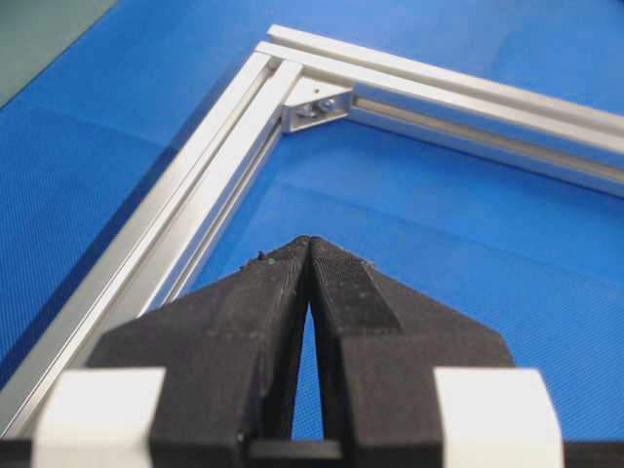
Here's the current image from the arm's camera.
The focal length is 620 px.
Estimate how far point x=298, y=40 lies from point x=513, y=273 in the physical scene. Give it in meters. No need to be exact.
Somewhere around 0.18 m.
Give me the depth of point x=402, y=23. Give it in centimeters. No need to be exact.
About 42 cm.
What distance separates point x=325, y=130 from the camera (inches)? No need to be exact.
Depth: 14 in.
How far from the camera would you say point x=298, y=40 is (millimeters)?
About 356 mm from the camera.
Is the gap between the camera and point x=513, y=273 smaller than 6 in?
nope
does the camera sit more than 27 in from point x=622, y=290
nope
